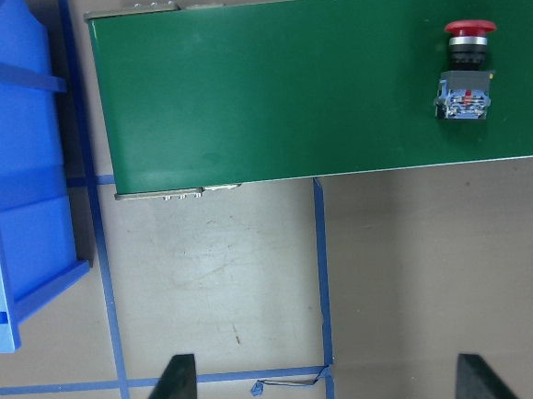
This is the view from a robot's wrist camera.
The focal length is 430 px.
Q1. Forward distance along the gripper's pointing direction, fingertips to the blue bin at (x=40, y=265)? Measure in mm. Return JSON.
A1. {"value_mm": 230}

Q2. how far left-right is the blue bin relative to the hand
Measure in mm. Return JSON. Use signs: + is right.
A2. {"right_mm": -251}

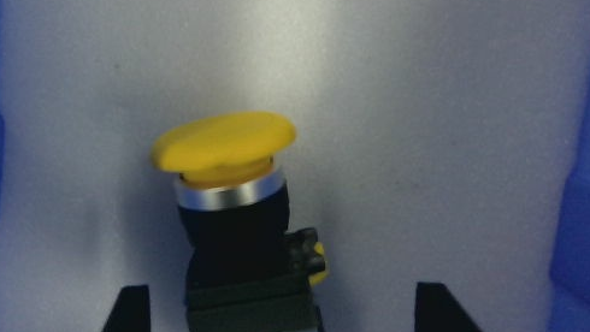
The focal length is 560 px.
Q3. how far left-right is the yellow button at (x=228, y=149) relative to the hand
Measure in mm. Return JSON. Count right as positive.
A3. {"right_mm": -15}

